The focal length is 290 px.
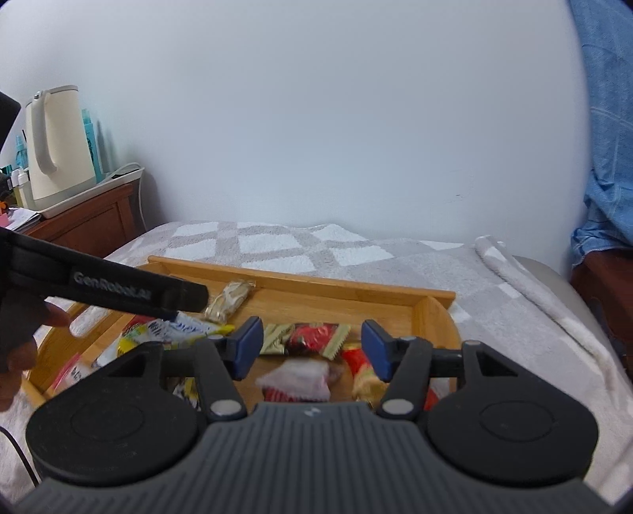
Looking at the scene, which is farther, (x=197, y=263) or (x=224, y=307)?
(x=197, y=263)

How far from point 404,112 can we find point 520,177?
0.232 m

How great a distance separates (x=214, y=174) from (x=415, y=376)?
605 millimetres

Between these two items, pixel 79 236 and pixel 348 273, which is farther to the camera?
pixel 79 236

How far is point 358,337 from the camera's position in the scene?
24.4cm

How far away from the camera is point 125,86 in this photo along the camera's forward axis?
1.793 ft

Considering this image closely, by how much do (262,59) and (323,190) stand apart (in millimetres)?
277

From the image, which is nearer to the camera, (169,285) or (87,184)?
(169,285)

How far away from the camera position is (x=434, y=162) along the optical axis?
0.453 m

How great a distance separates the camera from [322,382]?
17.0cm

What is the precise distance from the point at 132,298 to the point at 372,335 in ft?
0.342

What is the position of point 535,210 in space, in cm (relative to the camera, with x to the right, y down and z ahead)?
(40.4, -7.5, 42.0)

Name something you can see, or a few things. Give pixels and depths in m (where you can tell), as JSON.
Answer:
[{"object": "cream kettle", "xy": [59, 146]}, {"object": "wooden cabinet", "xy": [91, 222], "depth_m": 0.486}]

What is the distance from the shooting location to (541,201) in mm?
409

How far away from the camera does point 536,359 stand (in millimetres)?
205

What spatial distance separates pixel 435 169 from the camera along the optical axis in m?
0.457

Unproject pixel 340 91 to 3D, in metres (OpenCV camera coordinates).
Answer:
(0.047, -0.269, 0.445)

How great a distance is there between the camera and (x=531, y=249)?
452 millimetres
